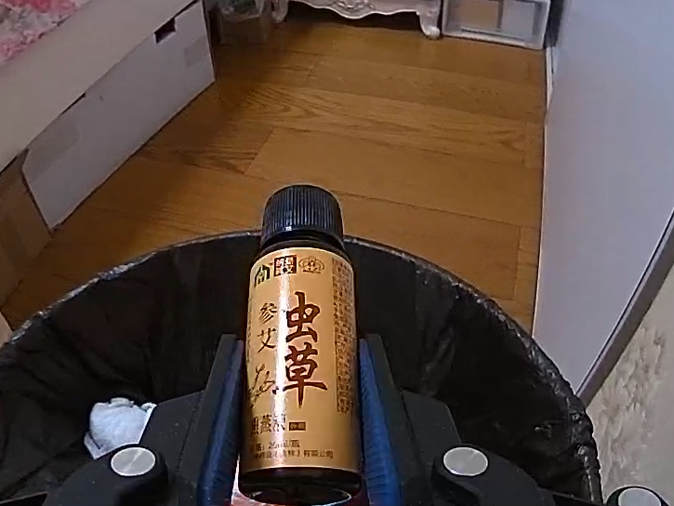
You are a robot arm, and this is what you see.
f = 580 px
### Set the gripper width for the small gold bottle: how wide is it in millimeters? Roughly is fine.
about 22 millimetres

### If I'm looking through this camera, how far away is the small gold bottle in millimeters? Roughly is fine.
about 93 millimetres

